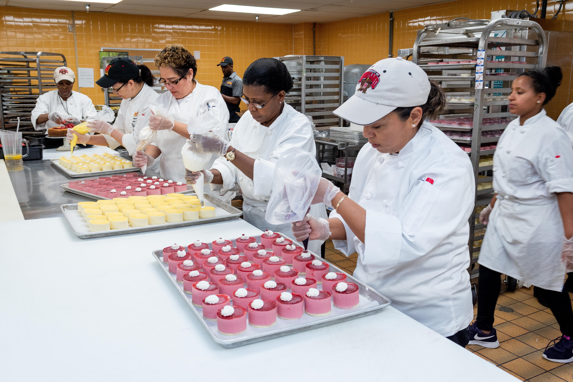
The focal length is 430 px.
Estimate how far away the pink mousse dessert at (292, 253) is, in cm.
163.9
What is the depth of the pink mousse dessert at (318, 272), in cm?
146.9
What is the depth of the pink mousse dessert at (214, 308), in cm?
121.9
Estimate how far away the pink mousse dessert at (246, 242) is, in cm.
175.8
